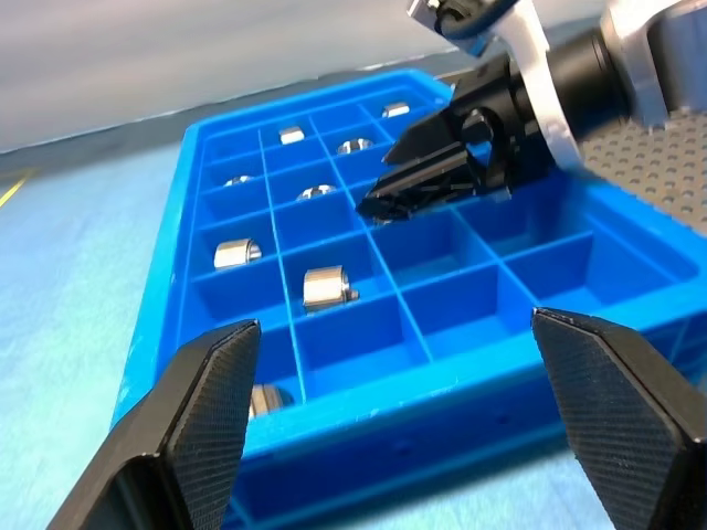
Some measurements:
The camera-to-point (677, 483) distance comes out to 6.1 centimeters.
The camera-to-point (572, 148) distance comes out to 19.0 centimeters.
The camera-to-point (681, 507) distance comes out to 6.2 centimeters.
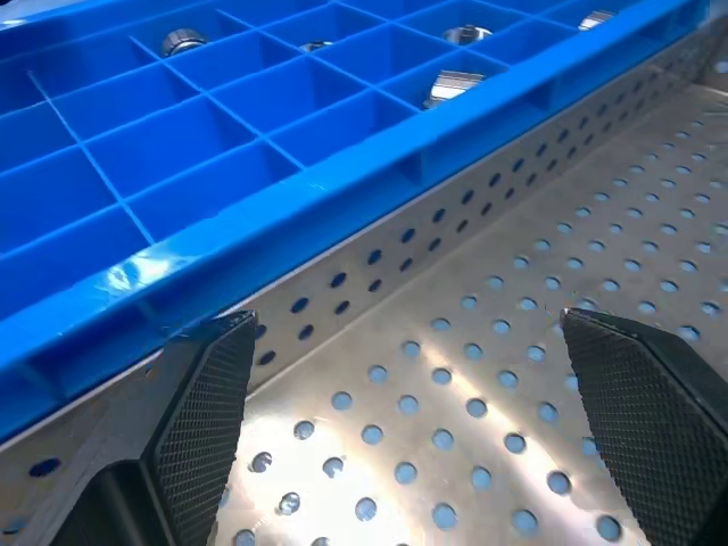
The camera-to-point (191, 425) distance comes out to 6.7 centimeters.
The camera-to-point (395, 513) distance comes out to 14.0 centimeters.
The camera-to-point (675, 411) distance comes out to 6.6 centimeters.
